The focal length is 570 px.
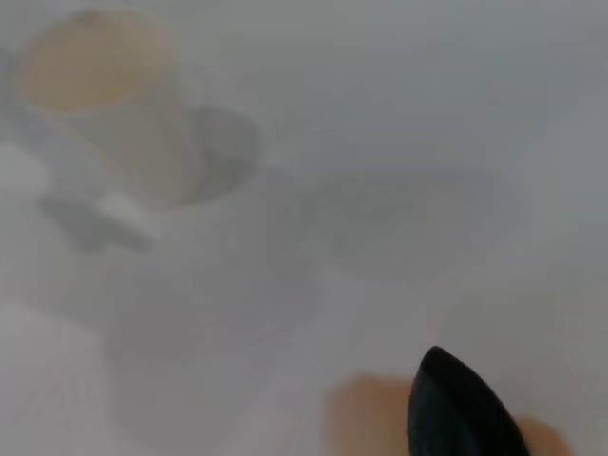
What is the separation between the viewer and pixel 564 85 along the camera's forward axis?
1.105 feet

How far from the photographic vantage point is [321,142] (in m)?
0.341

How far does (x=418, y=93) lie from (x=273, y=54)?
4.14 inches

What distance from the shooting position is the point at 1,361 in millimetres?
291

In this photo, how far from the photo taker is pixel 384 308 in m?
0.275

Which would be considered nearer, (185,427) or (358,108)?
(185,427)

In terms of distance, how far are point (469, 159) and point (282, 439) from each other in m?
0.177

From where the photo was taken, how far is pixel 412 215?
0.303 m

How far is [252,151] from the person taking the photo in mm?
344

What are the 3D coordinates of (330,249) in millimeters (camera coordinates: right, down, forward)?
(10, 10, 298)

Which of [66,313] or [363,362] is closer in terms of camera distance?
[363,362]

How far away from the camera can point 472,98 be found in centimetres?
34.2

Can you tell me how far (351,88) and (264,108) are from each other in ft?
0.183

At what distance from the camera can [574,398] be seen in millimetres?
240

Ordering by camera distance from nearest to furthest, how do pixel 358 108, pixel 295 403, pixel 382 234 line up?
pixel 295 403
pixel 382 234
pixel 358 108

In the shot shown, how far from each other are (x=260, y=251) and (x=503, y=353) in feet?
0.423

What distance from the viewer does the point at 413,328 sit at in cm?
26.7

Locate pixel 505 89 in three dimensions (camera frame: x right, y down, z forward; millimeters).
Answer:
(115, -83, 342)

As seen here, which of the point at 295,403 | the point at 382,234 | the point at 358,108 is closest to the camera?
the point at 295,403

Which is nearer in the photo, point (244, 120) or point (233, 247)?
point (233, 247)

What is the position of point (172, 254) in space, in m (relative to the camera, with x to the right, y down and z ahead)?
(-0.075, 0.013, 0.311)

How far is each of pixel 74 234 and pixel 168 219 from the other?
2.16 inches

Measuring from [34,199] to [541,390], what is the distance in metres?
0.296
